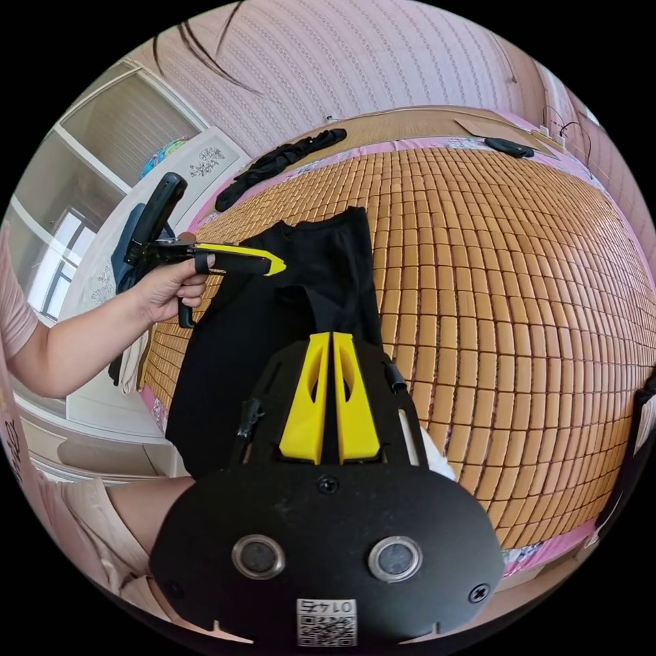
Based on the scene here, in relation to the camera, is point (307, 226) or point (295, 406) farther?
point (307, 226)

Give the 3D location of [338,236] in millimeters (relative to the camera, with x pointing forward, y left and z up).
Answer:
(335, -21, 186)

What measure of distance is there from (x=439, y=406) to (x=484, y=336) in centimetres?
10.3

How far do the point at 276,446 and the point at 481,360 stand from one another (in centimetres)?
23.2

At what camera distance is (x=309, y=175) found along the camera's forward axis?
55.0 centimetres

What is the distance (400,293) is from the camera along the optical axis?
0.258 metres

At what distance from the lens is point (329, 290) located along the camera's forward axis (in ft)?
0.994

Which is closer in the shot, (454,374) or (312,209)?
(454,374)

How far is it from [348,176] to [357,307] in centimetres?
44.7

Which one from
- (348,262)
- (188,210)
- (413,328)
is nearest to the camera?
(413,328)

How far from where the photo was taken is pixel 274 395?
7.6 cm

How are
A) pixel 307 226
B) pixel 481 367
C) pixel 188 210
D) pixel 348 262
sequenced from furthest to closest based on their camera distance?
pixel 188 210, pixel 307 226, pixel 348 262, pixel 481 367

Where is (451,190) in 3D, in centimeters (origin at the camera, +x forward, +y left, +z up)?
(28.2, -26.1, 30.2)

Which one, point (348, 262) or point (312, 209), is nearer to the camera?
point (348, 262)

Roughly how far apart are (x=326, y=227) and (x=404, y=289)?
235 mm

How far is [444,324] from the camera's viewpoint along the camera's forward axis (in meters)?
0.213

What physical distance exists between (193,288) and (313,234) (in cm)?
27.4

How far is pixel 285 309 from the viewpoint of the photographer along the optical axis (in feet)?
1.076

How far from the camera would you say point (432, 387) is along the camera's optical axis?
0.641ft

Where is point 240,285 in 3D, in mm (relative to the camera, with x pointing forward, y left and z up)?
(408, 203, 113)

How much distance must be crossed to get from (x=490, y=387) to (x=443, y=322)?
0.099 meters

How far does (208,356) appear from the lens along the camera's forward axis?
37.3cm

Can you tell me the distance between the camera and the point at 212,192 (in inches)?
44.85
